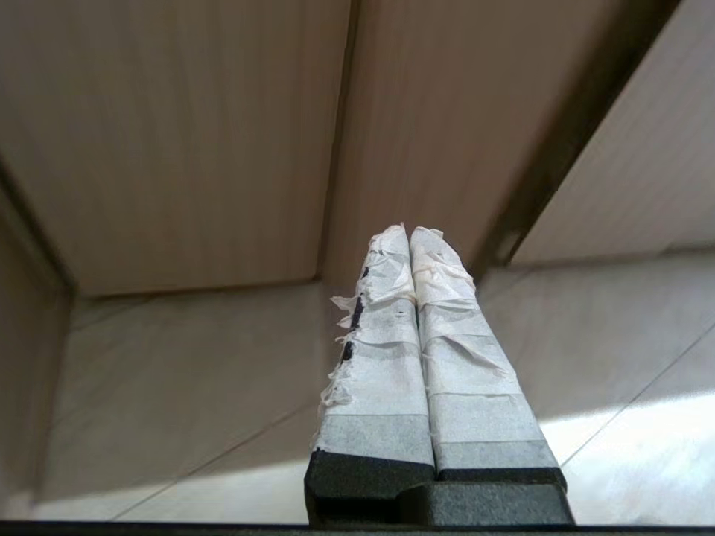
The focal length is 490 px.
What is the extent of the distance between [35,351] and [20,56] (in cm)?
46.4

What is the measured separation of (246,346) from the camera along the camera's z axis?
2.956 ft

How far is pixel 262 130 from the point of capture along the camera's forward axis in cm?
64.5

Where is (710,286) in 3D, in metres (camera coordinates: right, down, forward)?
(0.866, 0.047, 1.159)

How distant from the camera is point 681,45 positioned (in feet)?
2.136

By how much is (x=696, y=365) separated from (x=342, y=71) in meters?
0.969

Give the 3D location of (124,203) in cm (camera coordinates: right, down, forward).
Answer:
(-33.5, -9.2, 70.2)

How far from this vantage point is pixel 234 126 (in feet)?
2.069

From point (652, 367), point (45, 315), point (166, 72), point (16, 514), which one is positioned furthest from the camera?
point (652, 367)

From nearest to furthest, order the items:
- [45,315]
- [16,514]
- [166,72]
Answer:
1. [166,72]
2. [16,514]
3. [45,315]

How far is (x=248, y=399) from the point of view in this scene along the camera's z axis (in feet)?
2.769

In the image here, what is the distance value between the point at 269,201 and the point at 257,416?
1.206 ft

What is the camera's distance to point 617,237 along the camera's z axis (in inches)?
40.96

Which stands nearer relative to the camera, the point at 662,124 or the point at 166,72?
the point at 166,72

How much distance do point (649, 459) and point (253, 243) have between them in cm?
82.4

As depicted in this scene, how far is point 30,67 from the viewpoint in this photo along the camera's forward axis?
522mm

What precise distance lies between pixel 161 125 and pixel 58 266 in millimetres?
386

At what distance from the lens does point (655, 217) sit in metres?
1.000

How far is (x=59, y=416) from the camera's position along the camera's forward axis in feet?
2.557

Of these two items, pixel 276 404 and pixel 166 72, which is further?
pixel 276 404

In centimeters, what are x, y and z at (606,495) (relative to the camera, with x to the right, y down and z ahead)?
(43.6, 39.9, 82.6)

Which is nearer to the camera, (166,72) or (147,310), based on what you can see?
(166,72)

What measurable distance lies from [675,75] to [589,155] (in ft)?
0.534
